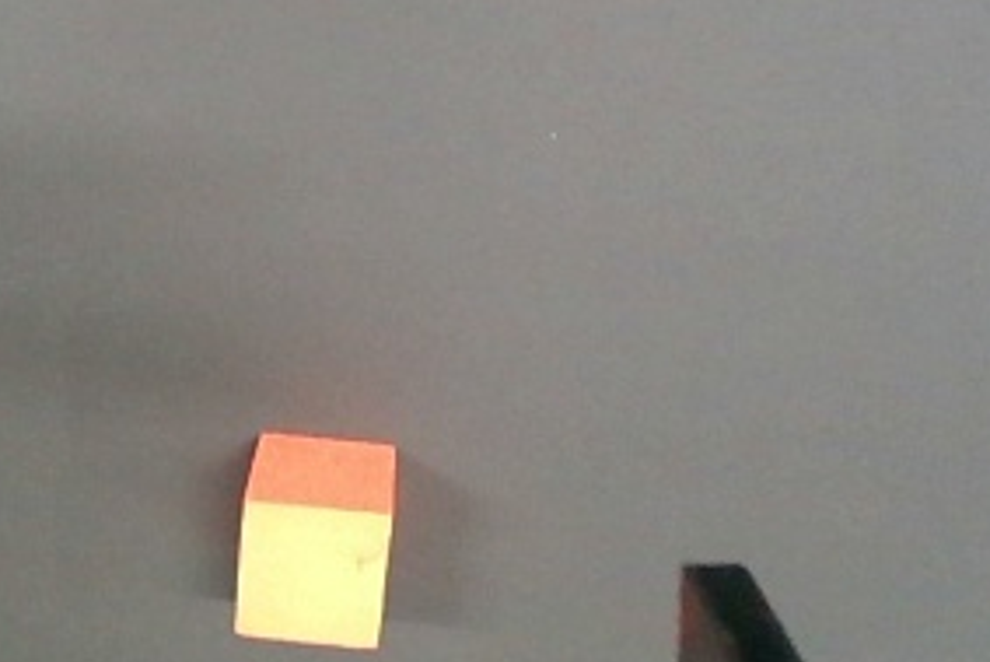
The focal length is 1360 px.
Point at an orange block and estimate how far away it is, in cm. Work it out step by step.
Location: (323, 495)
Opposite edges: (304, 643), (327, 437)
Apparent size = √((327 − 304)² + (643 − 437)²) = 207 px
Physical size ≈ 8.5 cm
Distance = focal length × physical size ÷ apparent size = 1360 × 8.5 ÷ 207 = 55.8 cm
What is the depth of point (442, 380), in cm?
58.8
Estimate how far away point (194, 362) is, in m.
0.592
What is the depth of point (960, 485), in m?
0.587
